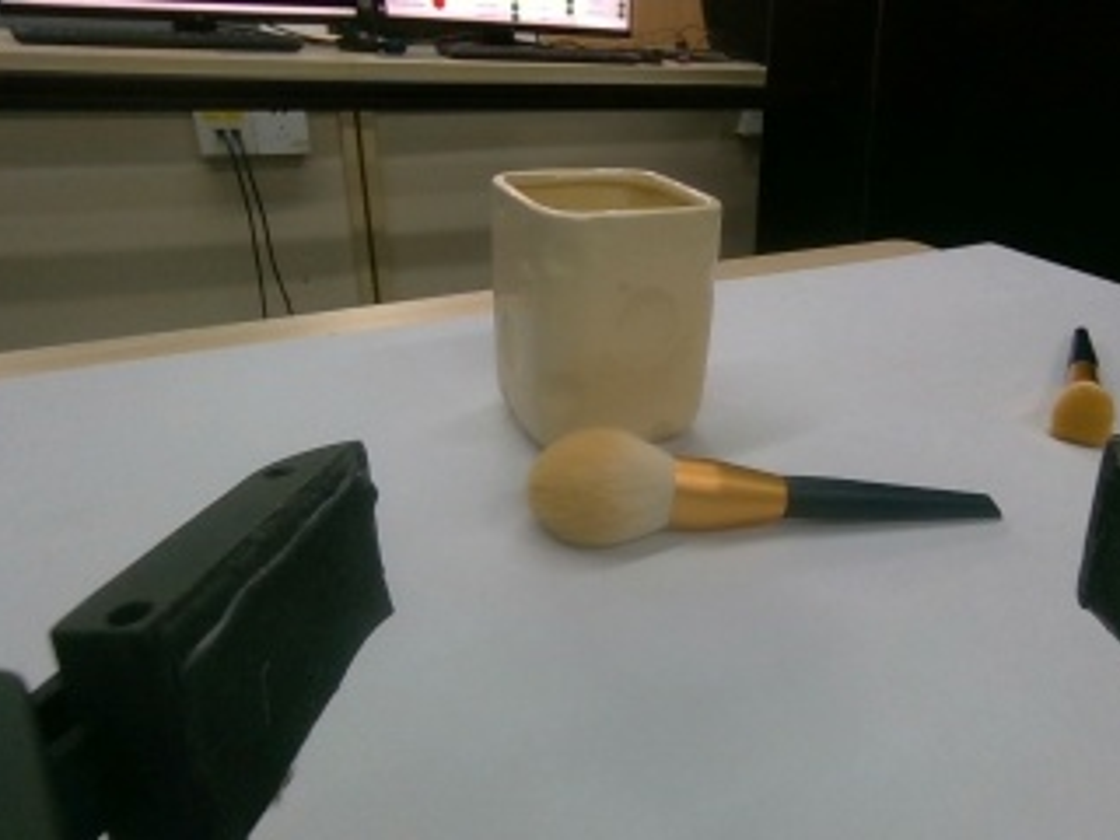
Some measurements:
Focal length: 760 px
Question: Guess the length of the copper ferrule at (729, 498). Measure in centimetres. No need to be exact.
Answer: 4 centimetres

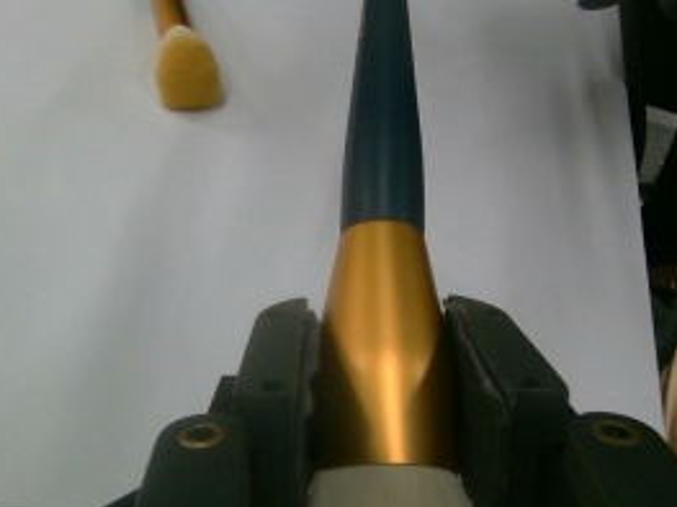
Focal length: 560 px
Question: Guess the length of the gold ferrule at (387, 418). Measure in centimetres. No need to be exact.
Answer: 4 centimetres

